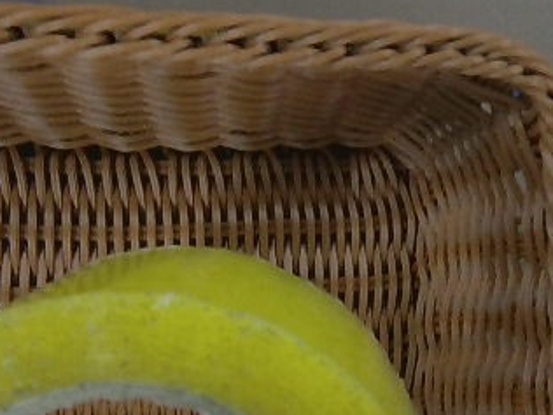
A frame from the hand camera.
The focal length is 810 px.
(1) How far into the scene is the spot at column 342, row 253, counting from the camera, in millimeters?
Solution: 282
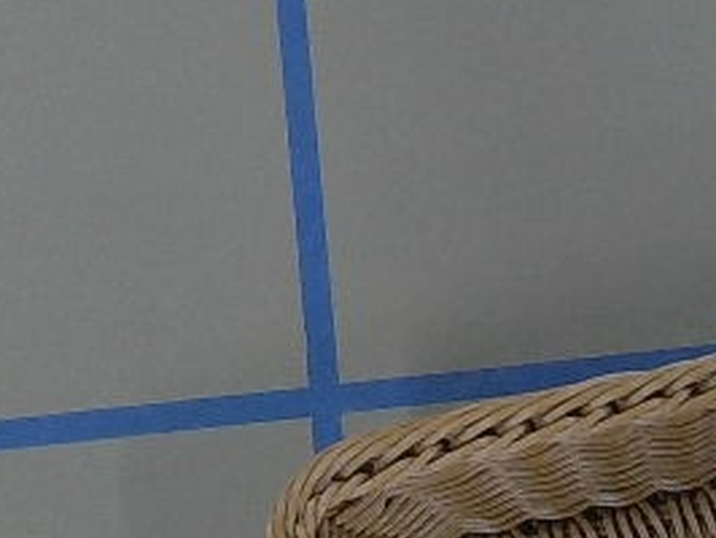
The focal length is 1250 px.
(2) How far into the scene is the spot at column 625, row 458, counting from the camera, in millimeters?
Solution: 366
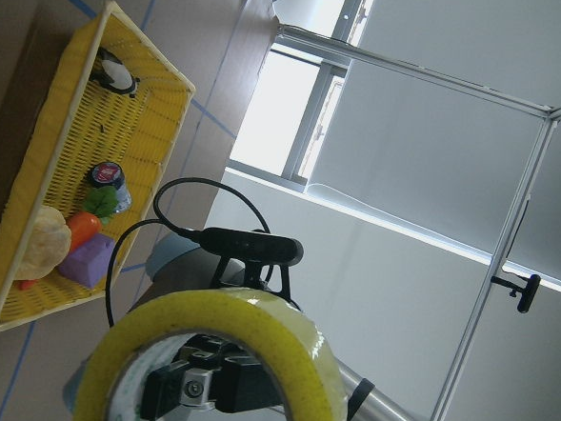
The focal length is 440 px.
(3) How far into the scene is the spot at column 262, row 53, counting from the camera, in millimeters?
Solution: 1414
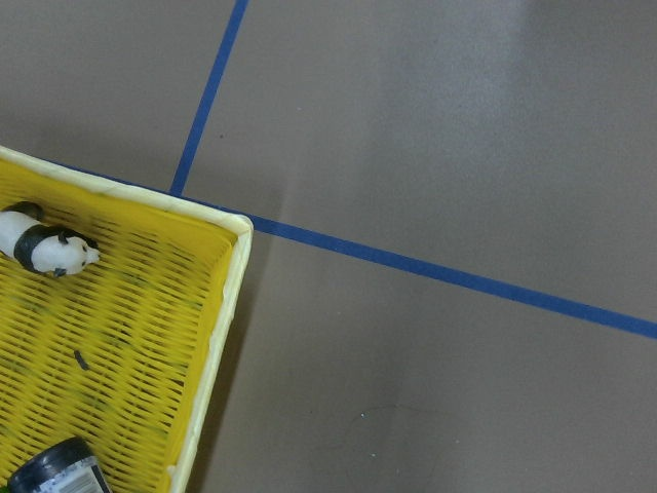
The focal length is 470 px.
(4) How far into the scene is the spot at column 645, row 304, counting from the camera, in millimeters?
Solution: 305
